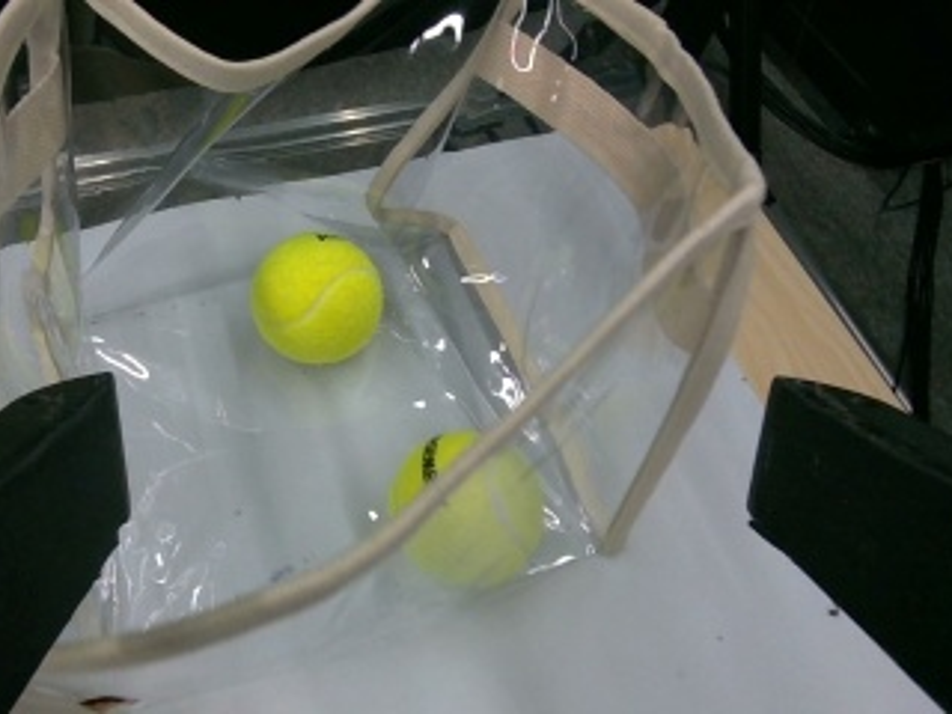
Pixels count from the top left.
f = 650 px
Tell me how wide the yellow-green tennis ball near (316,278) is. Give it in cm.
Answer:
6.8 centimetres
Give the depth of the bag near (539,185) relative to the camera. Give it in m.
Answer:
0.418 metres
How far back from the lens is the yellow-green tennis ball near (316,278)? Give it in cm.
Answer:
32.7 centimetres
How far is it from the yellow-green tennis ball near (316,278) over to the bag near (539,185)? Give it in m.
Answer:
0.177 metres
